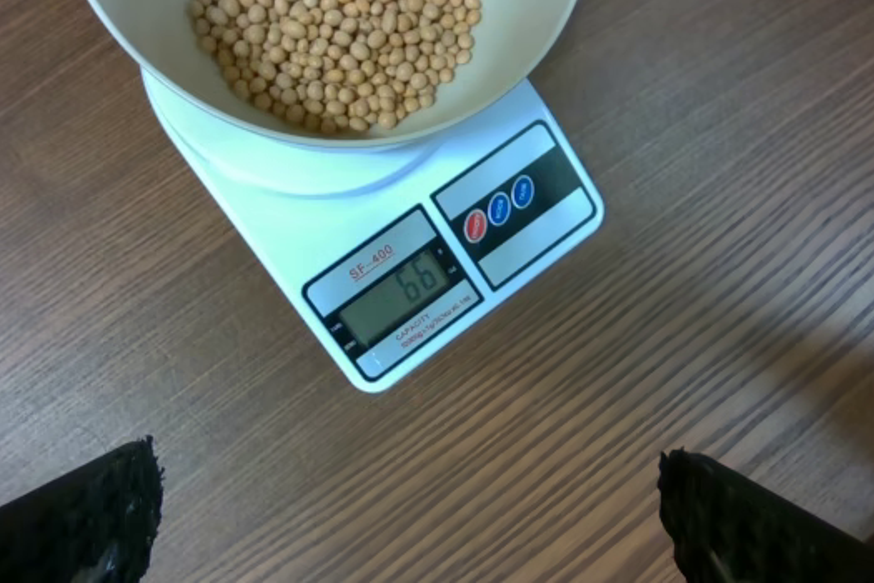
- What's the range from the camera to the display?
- 25.1 cm
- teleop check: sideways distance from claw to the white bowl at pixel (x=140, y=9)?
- left 9.5 cm
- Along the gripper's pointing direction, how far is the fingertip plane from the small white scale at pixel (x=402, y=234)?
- 16.2 cm
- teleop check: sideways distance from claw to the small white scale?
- left 0.9 cm
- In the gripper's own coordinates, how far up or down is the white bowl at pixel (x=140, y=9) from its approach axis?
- up 7.6 cm
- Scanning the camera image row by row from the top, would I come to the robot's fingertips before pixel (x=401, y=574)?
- yes
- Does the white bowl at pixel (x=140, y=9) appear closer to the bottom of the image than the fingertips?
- no
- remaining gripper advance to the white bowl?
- 13.2 cm
